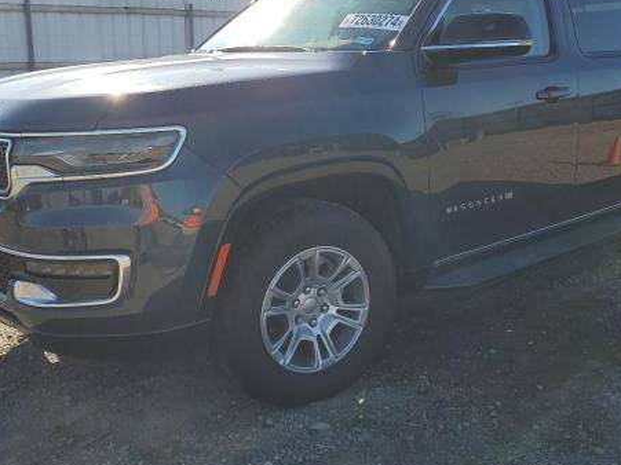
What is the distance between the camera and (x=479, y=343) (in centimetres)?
389

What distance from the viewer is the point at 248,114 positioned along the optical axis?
2.80 meters

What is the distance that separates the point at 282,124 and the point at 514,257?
1682 mm

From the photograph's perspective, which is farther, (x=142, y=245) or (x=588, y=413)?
(x=588, y=413)

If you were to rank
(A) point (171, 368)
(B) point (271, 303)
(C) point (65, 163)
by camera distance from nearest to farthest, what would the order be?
(C) point (65, 163) → (B) point (271, 303) → (A) point (171, 368)

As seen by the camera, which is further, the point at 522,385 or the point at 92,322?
the point at 522,385

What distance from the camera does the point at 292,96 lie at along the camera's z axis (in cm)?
292

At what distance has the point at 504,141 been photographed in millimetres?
3633

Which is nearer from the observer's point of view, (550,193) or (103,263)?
(103,263)

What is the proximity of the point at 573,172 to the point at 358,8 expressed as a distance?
5.11ft

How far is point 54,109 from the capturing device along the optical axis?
2649 mm

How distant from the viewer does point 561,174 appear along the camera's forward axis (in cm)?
403

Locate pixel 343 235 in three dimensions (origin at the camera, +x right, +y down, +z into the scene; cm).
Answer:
(14, 1, 311)

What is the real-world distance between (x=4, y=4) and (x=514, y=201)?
1133cm

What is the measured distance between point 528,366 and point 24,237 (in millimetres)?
2409

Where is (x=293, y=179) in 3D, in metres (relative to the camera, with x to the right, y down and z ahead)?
(-0.07, -0.21, 2.93)

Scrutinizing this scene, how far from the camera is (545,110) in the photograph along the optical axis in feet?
12.6

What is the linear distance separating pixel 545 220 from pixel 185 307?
88.2 inches

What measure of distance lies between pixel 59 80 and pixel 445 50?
1.69 m

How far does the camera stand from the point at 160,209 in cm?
261

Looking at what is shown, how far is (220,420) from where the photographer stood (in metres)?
3.17

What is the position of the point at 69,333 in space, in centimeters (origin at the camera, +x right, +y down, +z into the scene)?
(-90, 38, 274)

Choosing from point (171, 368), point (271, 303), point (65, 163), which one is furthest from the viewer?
point (171, 368)
